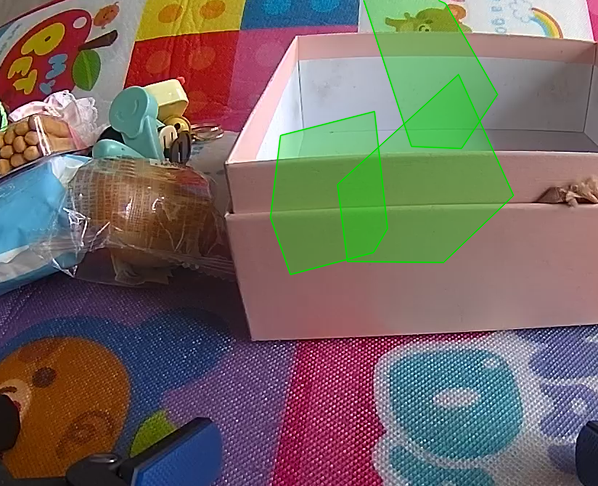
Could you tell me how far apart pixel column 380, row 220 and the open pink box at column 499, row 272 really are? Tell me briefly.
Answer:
4.3 cm
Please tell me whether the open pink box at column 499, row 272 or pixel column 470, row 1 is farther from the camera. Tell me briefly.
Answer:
My answer is pixel column 470, row 1.
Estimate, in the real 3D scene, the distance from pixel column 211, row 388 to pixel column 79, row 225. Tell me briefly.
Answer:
approx 8.7 cm
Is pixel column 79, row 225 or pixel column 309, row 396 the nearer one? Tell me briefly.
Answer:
It looks like pixel column 309, row 396 is nearer.
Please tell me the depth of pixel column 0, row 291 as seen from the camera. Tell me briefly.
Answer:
The camera is 21.9 cm from pixel column 0, row 291.
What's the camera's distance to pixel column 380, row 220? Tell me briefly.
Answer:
Somewhere near 16.7 cm.
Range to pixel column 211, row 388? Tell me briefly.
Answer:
Maybe 17.3 cm.
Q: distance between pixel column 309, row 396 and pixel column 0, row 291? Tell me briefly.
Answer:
About 15.2 cm, straight-line.
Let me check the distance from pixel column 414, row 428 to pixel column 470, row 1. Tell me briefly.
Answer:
It's about 38.1 cm.
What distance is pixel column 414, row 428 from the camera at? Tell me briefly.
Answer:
About 15.0 cm.
